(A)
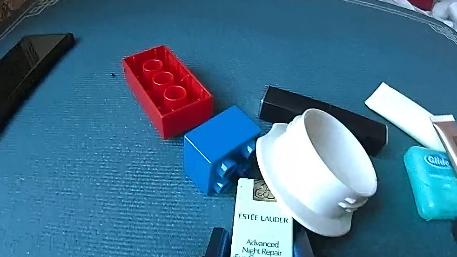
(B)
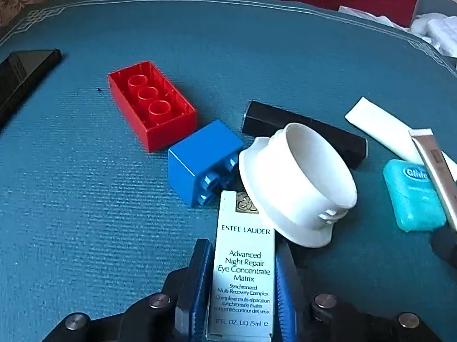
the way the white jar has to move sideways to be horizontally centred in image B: left.
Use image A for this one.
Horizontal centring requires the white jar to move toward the left.
